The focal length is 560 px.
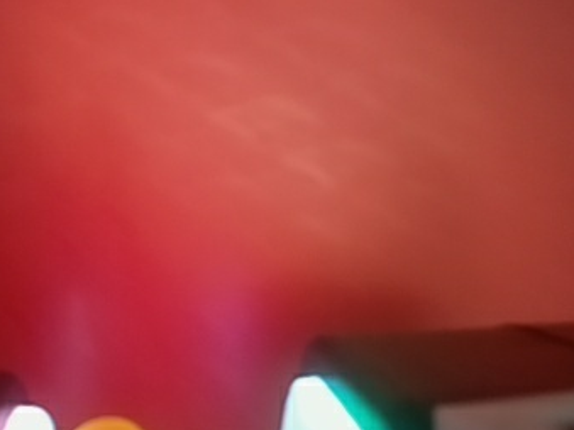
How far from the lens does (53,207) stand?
8.6 centimetres

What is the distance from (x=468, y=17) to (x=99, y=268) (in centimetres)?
7.6

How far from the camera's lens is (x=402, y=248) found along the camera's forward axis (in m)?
0.101

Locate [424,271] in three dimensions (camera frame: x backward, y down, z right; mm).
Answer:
(-102, 10, 24)

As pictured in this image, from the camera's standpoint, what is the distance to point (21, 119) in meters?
0.084

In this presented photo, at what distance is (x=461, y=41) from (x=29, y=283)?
84mm

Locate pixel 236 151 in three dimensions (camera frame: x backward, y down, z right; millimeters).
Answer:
(-93, -11, -8)

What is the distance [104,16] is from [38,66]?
0.014m

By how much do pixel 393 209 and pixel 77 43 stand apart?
60 millimetres

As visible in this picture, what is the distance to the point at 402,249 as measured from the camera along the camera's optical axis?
3.97 inches

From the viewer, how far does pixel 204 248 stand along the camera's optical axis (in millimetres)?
92

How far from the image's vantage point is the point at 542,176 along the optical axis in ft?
0.350

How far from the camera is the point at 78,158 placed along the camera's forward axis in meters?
0.086

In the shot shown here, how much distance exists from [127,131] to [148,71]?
0.40 inches

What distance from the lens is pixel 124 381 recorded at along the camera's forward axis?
90mm

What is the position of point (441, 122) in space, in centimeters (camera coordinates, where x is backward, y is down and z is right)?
(-10.1, -1.6, 2.6)

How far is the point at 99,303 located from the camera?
0.088 metres
